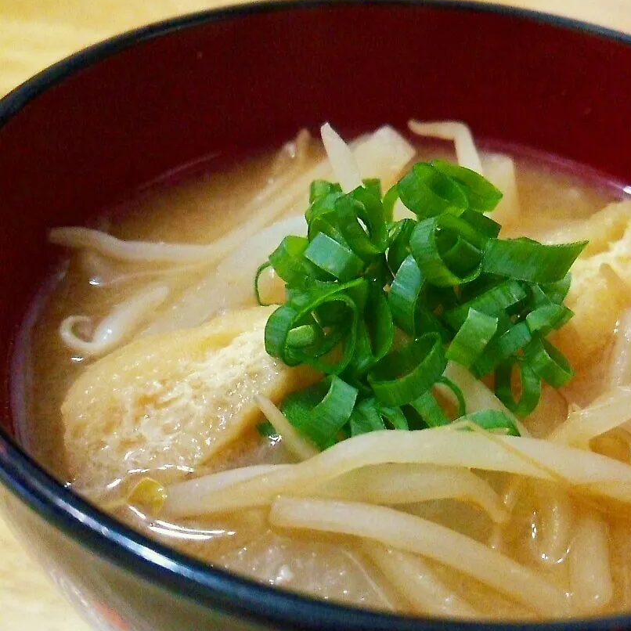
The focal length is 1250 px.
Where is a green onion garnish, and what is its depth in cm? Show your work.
Location: (416, 305)
Opposite edges: (268, 326), (568, 286)
Size in the image = √((568 - 268)² + (326 - 286)²) = 303 px
Real size ≈ 4.2 cm
Distance from the camera = focal length × real size / size in the image = 1250 × 4.2 / 303 = 17.3 cm
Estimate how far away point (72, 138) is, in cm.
19.9
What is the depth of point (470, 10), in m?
0.224
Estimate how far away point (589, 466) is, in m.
0.160
